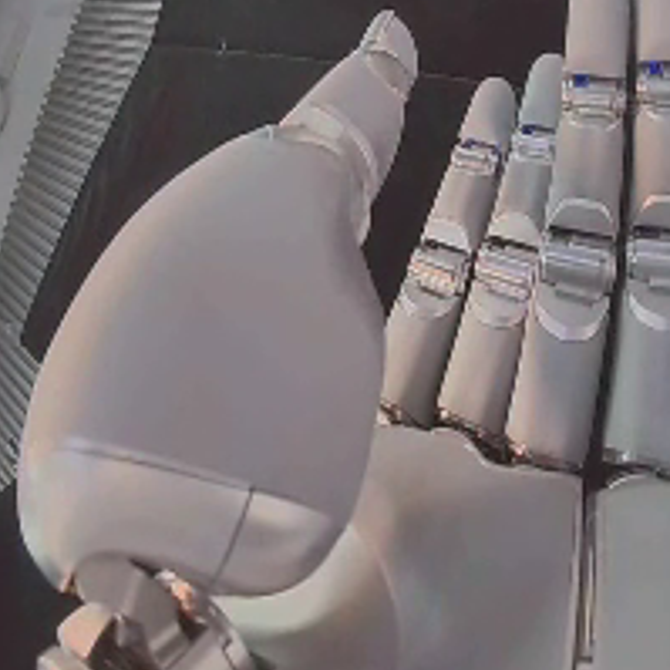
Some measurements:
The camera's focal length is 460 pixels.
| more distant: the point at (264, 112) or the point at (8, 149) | The point at (8, 149) |
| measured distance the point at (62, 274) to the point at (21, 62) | 81.0 cm |
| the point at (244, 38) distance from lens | 93.4 cm |
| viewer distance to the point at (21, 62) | 133.9 cm |
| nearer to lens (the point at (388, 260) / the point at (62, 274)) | The point at (388, 260) |
